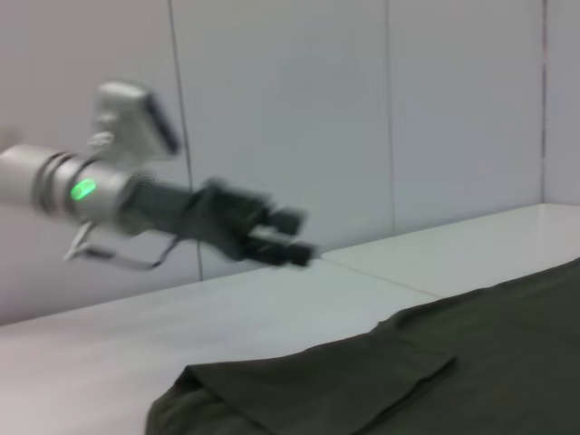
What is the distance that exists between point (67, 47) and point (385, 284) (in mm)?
529

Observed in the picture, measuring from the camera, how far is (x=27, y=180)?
525mm

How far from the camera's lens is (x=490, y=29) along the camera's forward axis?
1089mm

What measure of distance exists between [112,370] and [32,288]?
0.862 ft

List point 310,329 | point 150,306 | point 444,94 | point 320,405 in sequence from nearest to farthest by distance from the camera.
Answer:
point 320,405, point 310,329, point 150,306, point 444,94

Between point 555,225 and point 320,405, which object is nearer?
point 320,405

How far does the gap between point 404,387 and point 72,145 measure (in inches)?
21.38

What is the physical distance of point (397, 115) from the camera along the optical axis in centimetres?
101.4

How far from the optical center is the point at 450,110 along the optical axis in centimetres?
107.3

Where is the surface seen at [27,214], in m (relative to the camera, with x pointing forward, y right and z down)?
(0.730, -0.352, -0.006)

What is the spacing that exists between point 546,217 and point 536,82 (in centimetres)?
29.2

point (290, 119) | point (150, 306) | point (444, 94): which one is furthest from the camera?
point (444, 94)

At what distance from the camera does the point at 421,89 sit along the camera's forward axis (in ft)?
3.385

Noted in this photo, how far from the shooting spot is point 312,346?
1.839 feet

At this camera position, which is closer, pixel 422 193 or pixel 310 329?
pixel 310 329

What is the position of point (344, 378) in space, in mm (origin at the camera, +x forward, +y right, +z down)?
(483, 43, 140)

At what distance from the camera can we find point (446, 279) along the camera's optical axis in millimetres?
748

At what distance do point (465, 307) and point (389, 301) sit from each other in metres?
0.092

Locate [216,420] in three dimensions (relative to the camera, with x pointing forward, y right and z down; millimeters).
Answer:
(434, -62, 159)

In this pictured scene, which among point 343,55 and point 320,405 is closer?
point 320,405

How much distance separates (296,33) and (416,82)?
26.4cm

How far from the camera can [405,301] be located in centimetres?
67.6

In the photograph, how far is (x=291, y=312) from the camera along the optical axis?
2.213 ft
